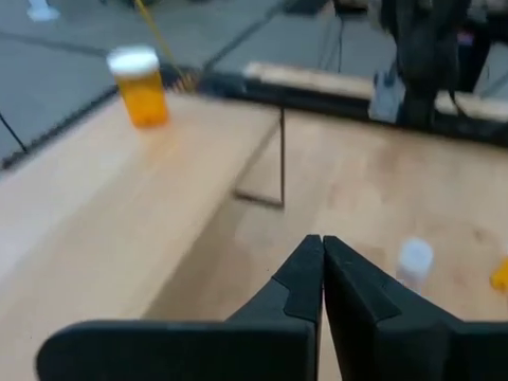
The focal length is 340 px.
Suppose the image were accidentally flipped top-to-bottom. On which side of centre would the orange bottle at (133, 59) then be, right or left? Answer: left
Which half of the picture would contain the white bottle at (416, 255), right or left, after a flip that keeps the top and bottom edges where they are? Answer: left
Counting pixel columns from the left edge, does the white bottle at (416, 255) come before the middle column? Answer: no
